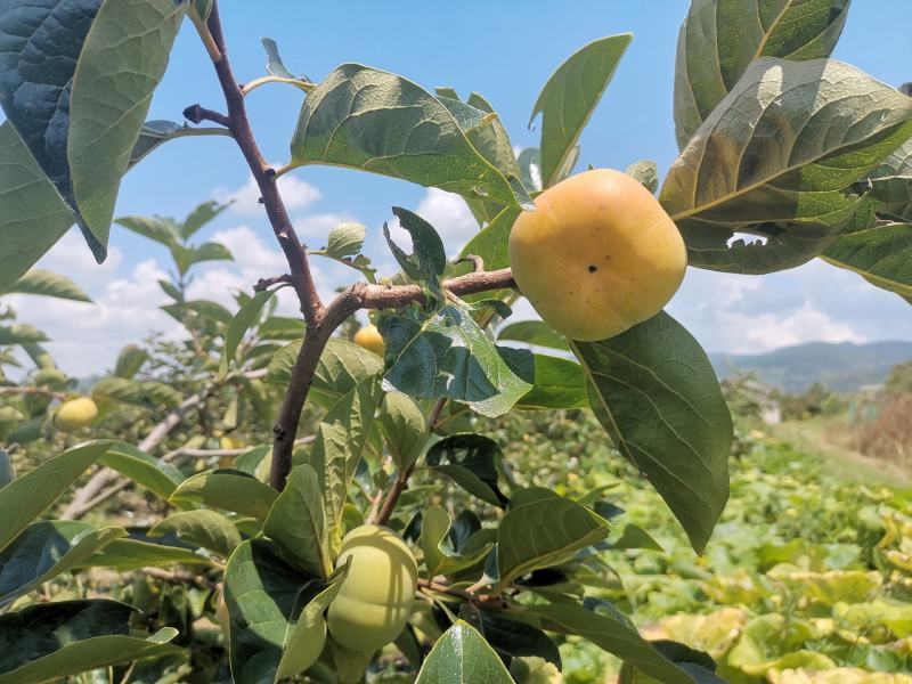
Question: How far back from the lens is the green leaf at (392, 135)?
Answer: About 36.1 centimeters.

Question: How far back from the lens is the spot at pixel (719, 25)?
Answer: About 39.5 centimeters.

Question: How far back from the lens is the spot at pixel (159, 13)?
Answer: About 29.0 centimeters.

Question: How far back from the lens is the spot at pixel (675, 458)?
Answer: About 41.9 centimeters.

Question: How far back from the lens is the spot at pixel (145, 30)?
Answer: About 28.6 centimeters.

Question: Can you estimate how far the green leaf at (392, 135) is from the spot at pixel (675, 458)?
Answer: approx 19.9 centimeters

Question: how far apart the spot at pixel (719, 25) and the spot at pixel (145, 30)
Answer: That's roughly 24.6 centimeters.

